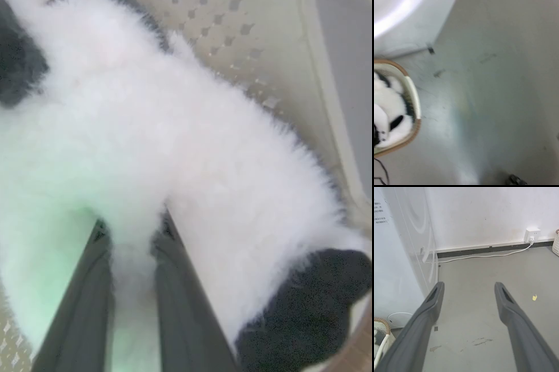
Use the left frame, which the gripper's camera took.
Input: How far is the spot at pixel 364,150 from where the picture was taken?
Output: 32.2 cm
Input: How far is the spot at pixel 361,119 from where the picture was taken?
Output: 31.7 cm
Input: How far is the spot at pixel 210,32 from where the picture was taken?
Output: 17.3 cm
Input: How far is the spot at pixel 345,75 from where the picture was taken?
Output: 30.5 cm
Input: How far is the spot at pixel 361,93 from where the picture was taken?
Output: 31.3 cm
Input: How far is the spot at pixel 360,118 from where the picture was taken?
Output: 31.6 cm
